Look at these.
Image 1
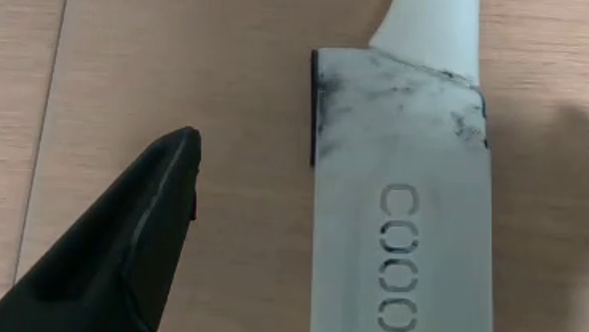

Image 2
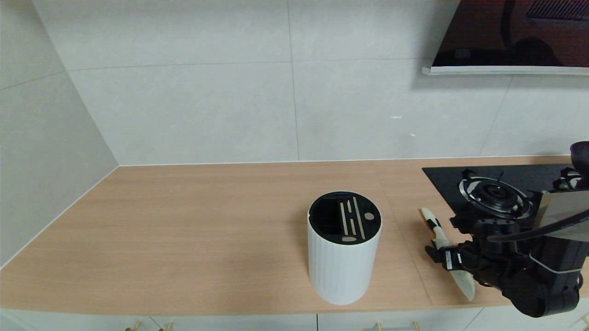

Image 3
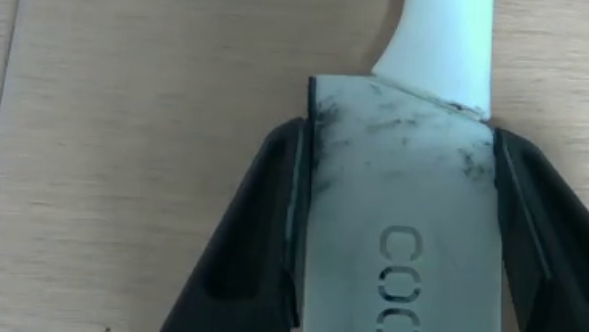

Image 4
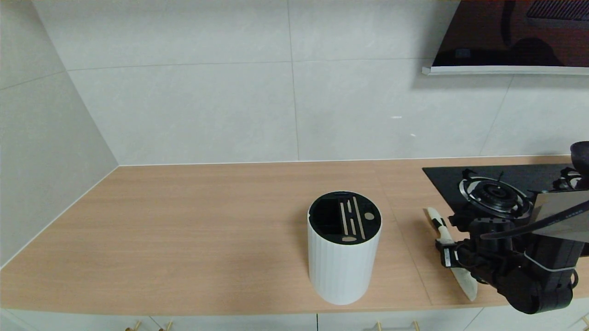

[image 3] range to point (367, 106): 12.4 centimetres
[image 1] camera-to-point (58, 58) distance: 17.8 centimetres
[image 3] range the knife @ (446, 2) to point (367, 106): 3.7 centimetres
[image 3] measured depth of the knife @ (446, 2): 13.3 centimetres
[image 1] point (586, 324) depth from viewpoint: 14.8 centimetres
